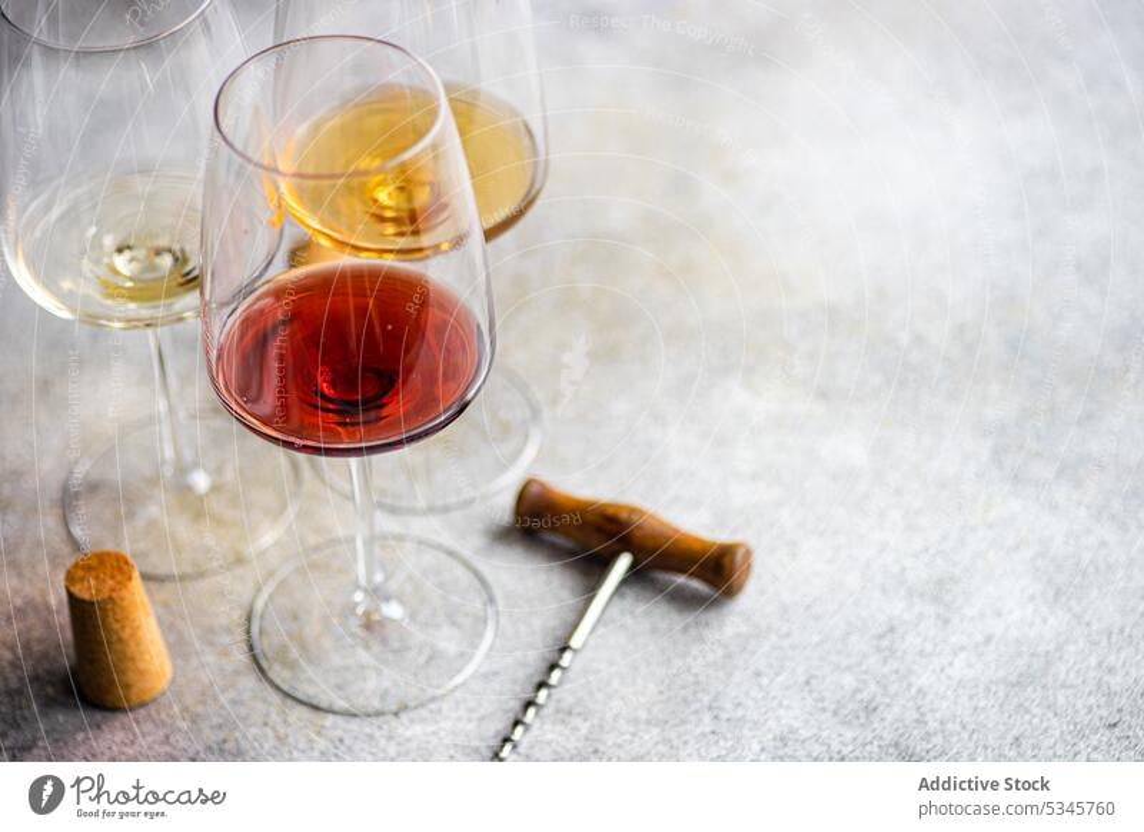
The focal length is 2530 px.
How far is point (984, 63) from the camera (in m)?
1.001
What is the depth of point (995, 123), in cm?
97.1
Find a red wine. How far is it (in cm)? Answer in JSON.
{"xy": [348, 359], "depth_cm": 71.2}
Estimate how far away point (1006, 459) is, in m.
0.842
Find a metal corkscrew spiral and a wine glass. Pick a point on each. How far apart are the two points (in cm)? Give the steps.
Metal corkscrew spiral: pixel (565, 655), depth ≈ 78.0 cm
Wine glass: pixel (352, 345), depth ≈ 71.1 cm
Offset across the image ≈ 11.1 cm
Depth offset = 78.0 - 71.1 = 6.9 cm
Distance = sqrt(offset across the image^2 + depth offset^2) = sqrt(11.1^2 + 6.9^2) = 13.1 cm
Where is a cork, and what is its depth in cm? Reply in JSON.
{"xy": [115, 632], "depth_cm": 74.8}
